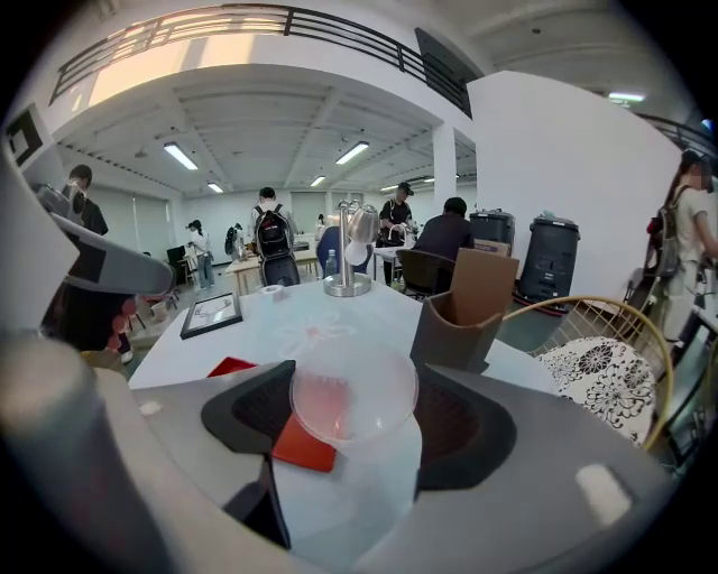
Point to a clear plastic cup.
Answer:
(353, 391)

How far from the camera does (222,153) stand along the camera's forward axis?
2.31 m

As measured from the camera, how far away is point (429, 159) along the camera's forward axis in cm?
354.4

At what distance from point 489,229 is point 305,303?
2320 millimetres

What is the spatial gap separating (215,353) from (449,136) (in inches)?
118.25

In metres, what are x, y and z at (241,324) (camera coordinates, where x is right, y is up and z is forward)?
(-0.258, -0.093, 0.330)

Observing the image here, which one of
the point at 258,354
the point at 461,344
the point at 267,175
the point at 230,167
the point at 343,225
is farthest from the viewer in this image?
the point at 267,175

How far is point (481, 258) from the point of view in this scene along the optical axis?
17.4 centimetres

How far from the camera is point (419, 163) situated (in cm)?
381.7

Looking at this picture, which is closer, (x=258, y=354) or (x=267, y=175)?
(x=258, y=354)

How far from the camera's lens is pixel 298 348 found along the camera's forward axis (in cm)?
26.7

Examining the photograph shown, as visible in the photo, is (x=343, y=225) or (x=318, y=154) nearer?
(x=343, y=225)

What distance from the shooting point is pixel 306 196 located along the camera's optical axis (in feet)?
16.55

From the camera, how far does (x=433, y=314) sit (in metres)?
0.19

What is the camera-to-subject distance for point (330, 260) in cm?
110.0

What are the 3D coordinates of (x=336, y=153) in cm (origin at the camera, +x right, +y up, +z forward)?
(-49.6, 299.3, 333.1)

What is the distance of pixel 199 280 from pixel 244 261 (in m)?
2.27

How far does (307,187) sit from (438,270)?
5.44m
